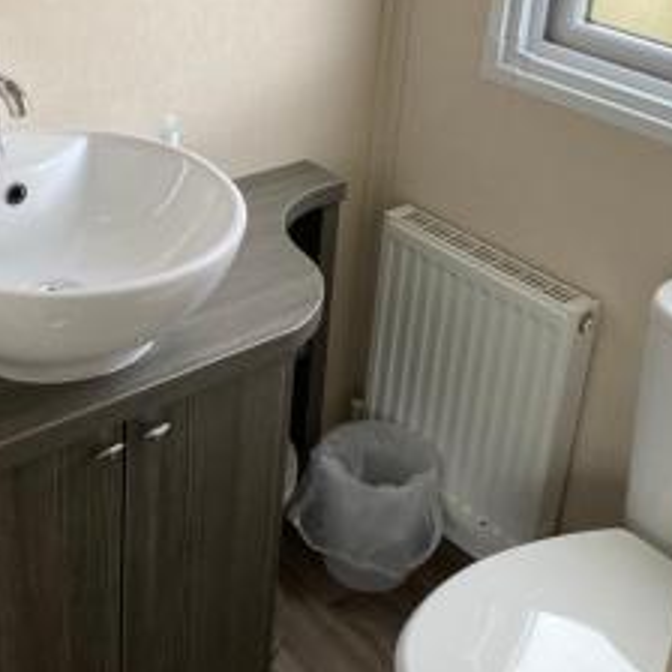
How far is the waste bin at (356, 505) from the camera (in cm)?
227.0
